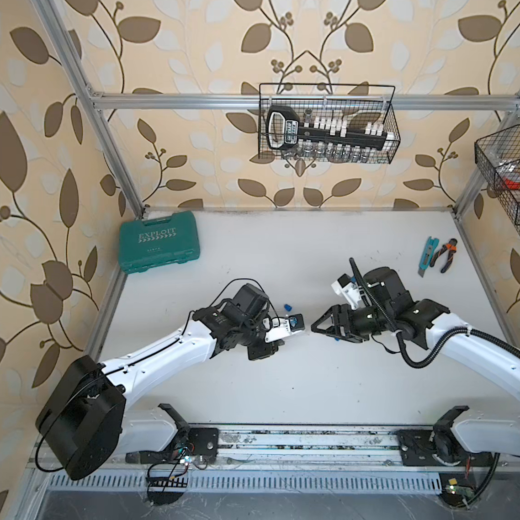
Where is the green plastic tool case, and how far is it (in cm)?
(149, 241), 107.4 cm
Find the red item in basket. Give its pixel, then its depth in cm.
(511, 180), 82.1 cm
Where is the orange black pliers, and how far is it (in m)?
(450, 248), 1.099 m
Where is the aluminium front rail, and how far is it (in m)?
(248, 447), 0.766 m
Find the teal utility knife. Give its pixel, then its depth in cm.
(427, 254), 109.3 cm
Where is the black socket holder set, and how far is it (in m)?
(284, 126), 0.851 m
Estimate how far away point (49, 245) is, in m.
0.804
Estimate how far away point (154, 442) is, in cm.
60.3
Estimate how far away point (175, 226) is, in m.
1.115
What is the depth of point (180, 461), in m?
0.727
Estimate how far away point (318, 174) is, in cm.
114.5
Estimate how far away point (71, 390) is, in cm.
43.7
